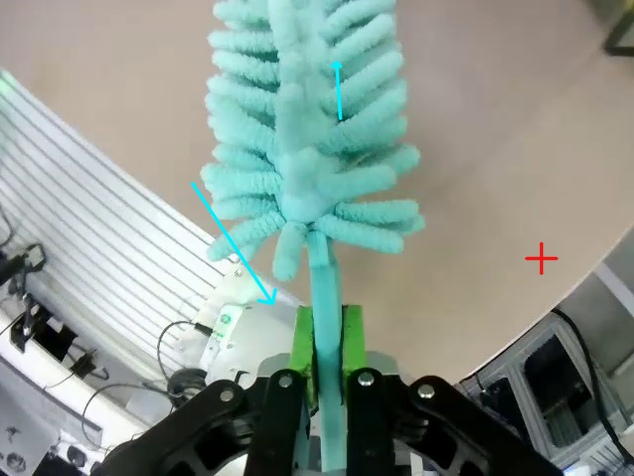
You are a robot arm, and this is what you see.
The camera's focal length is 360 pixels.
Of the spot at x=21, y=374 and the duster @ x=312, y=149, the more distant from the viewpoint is the spot at x=21, y=374.
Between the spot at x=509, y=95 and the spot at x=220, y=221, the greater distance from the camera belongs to the spot at x=220, y=221.
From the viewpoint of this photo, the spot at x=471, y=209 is 31.1 cm away.
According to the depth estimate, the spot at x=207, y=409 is 8.7 cm from the camera.
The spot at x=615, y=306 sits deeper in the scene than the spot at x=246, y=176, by 116.7 cm.
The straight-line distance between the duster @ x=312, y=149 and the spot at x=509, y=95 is 25.3 cm.
